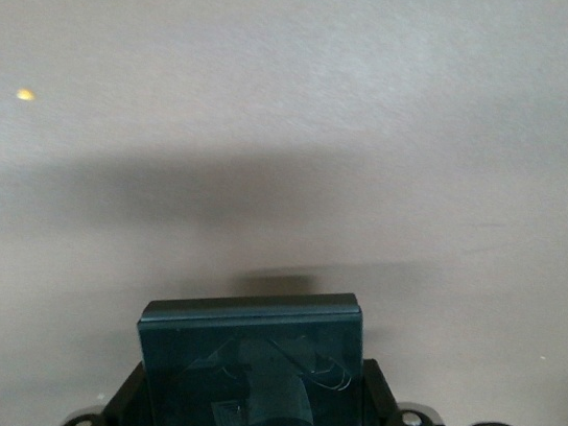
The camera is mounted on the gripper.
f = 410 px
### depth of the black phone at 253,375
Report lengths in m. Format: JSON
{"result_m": 0.128}

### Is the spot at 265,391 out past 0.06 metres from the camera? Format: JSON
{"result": true}

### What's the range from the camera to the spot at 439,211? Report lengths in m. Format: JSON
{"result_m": 0.165}

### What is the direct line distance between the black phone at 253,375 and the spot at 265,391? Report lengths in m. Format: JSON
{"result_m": 0.007}

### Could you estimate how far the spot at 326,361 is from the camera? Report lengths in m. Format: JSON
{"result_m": 0.126}

